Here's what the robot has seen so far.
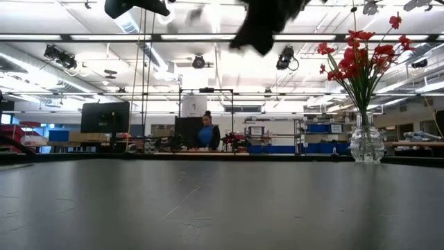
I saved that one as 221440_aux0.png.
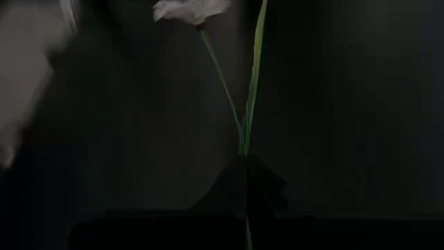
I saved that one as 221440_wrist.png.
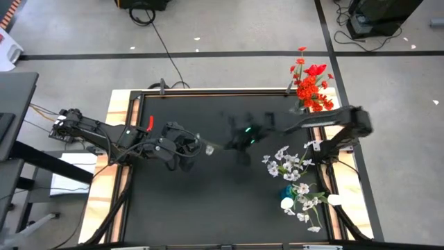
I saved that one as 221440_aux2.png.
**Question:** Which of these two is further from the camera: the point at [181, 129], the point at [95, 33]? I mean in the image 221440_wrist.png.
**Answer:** The point at [95, 33]

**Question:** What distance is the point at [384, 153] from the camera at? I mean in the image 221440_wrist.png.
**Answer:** 261 millimeters

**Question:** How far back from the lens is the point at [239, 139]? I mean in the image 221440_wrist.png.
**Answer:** 289 millimeters

